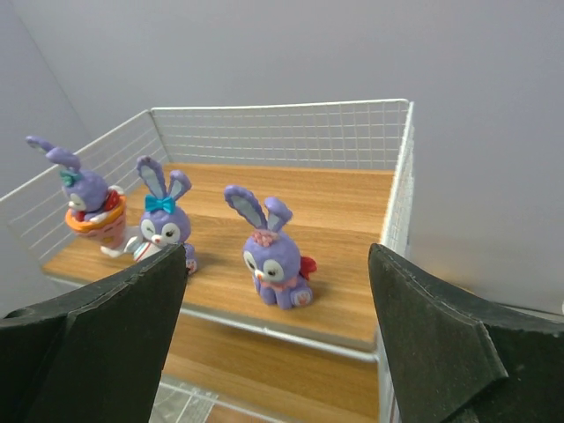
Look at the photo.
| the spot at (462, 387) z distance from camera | 2.7 in. |
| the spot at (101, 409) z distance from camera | 3.3 in. |
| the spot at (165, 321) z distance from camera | 4.9 in. |
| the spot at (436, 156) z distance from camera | 19.9 in. |
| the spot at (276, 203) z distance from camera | 7.3 in. |
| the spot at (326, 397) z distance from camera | 13.1 in. |
